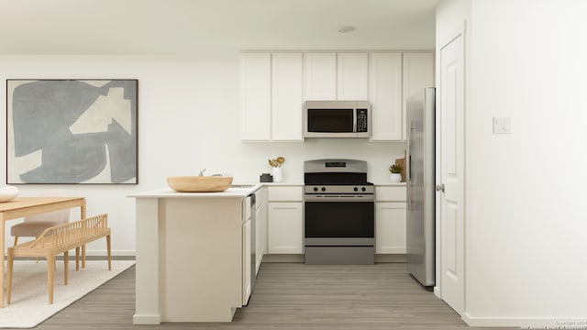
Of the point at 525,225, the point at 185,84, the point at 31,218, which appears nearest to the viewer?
the point at 525,225

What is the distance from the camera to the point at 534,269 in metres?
3.00

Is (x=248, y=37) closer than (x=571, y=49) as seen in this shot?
No

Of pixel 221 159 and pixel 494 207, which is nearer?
pixel 494 207

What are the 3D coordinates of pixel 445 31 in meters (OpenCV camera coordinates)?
(1.18, -1.04, 3.58)

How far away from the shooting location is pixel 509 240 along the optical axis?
3.01m

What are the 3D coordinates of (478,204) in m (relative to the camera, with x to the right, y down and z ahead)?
(1.21, 0.26, 3.02)

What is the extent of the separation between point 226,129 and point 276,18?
5.95ft

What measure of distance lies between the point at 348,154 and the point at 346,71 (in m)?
0.99

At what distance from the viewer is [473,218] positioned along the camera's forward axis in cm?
302

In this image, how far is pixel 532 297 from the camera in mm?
3012

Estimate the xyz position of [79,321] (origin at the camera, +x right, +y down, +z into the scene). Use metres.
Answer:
(-1.45, 1.06, 3.12)

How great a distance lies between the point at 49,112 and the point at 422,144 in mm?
4357

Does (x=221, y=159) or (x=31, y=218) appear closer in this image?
(x=31, y=218)

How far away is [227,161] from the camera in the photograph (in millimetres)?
5633

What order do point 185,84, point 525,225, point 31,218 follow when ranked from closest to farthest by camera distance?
1. point 525,225
2. point 31,218
3. point 185,84

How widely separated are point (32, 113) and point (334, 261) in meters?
3.98

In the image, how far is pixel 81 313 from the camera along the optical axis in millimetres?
3291

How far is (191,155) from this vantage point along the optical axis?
562 cm

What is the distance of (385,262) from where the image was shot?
514 cm

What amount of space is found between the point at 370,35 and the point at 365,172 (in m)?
1.65

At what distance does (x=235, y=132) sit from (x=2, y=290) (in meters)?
2.97

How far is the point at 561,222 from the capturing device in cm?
300
